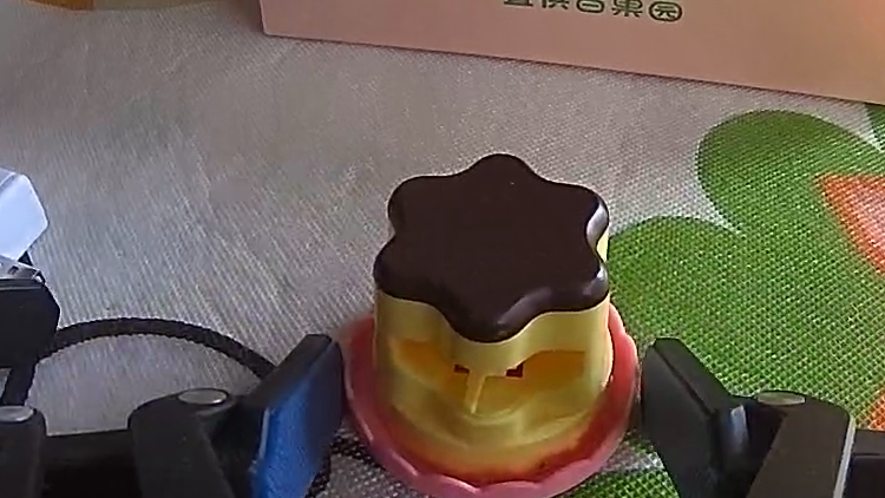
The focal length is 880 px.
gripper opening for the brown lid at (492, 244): 1.1 inches
